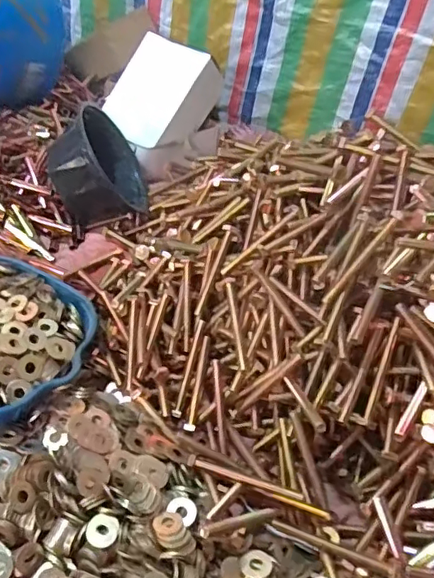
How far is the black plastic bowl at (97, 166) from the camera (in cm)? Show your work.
Edges: (84, 103), (139, 213)
Physical span ≈ 17.5 cm
Apparent span = √((139 − 84)² + (213 − 103)²) = 123 px
Focal length ≈ 560 px
Depth = focal length × physical span ÷ apparent span = 560 × 17.5 ÷ 123 = 79.7 cm
